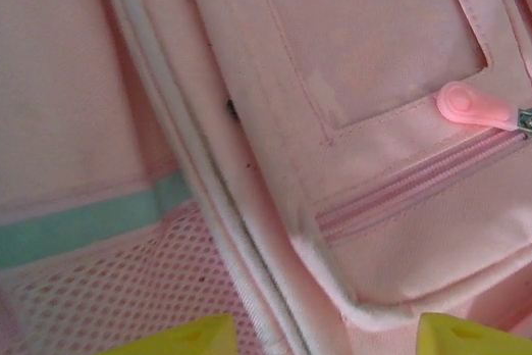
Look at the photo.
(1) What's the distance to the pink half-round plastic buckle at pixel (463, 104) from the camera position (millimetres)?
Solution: approximately 143 millimetres
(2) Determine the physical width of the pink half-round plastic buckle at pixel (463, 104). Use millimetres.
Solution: approximately 12 millimetres
